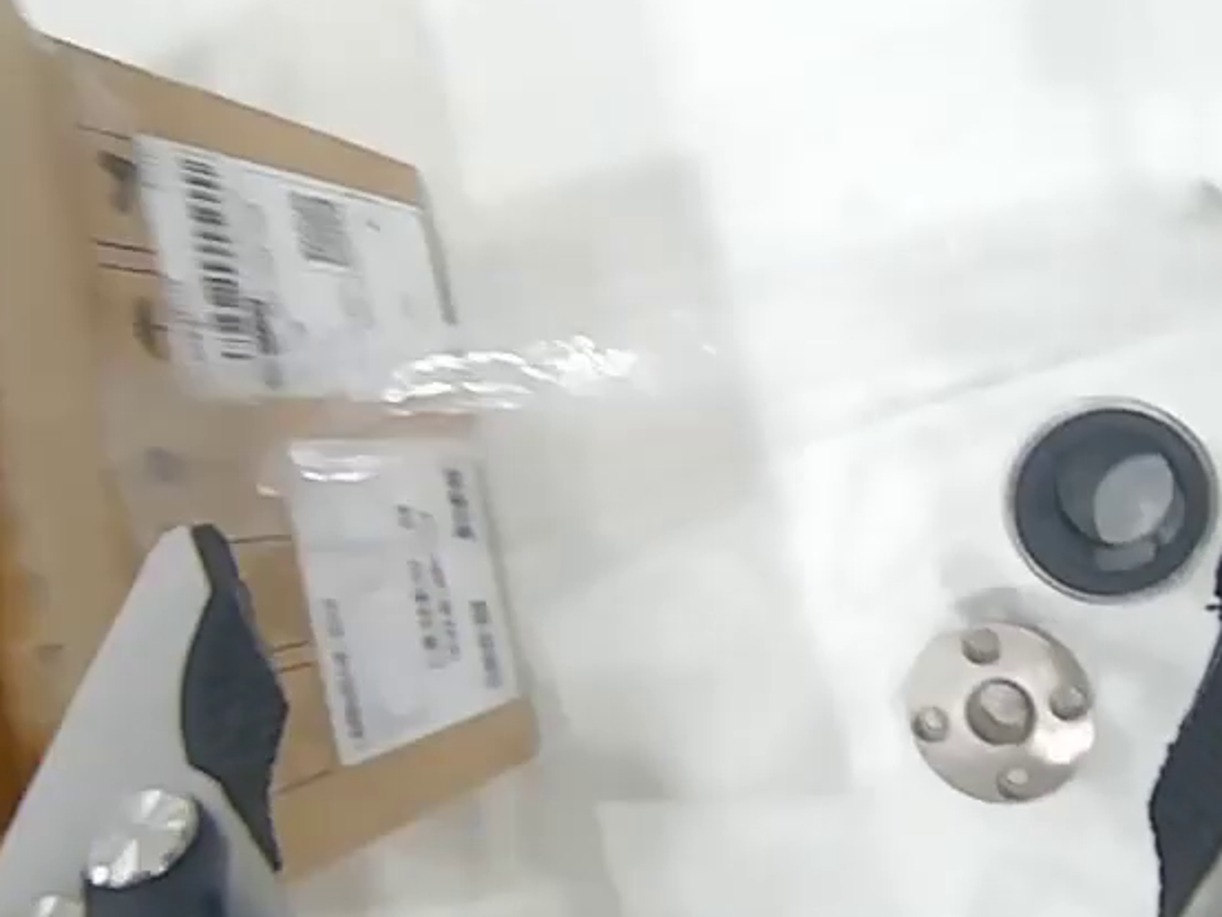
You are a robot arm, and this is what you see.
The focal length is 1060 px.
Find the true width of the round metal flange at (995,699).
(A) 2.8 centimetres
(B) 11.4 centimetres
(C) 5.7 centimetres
(C) 5.7 centimetres
